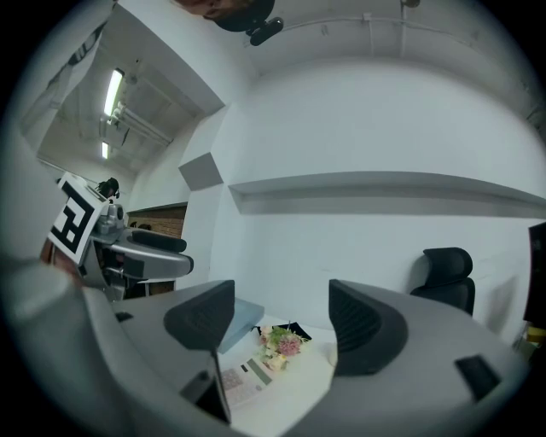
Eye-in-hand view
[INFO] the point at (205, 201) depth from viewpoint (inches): 30.9
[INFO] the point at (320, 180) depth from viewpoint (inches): 24.2
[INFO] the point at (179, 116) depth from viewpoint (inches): 62.3
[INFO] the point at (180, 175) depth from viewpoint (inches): 46.6
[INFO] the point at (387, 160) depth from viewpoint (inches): 17.3
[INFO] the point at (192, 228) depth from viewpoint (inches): 30.7
